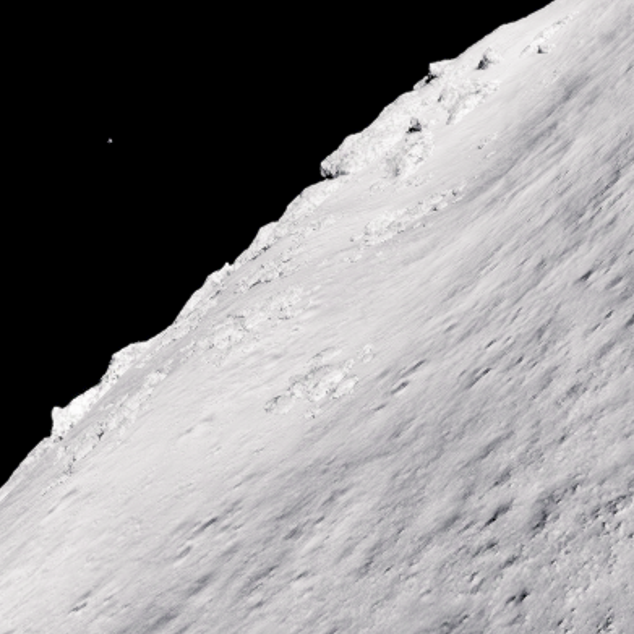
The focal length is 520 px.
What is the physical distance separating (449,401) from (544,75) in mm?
60394

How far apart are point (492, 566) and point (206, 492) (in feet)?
46.6

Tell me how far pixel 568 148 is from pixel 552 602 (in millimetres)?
27405

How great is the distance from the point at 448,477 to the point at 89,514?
1993cm

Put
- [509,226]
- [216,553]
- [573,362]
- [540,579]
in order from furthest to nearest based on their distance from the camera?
[509,226] → [216,553] → [573,362] → [540,579]

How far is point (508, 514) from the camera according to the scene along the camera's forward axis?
9.91 meters

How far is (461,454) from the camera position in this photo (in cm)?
1263

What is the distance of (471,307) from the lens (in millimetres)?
20069

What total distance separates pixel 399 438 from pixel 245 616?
5.79m

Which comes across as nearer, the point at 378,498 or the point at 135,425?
the point at 378,498

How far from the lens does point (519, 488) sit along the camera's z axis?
10255 millimetres

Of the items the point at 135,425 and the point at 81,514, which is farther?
the point at 135,425

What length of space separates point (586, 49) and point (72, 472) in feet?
217

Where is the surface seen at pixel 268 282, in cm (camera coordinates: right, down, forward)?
(-388, -301, 4252)

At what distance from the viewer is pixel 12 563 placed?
1063 inches

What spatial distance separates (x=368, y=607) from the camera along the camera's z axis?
10604 mm

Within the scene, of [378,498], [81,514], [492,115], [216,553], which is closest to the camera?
[378,498]

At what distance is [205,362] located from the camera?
110ft

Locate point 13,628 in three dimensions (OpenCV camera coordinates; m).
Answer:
(-11.24, 11.38, 21.70)

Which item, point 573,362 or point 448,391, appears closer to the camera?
point 573,362

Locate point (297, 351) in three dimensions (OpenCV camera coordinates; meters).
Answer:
(-0.96, 1.62, 27.93)

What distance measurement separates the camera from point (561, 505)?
9.13m

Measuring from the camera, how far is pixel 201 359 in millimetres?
34014
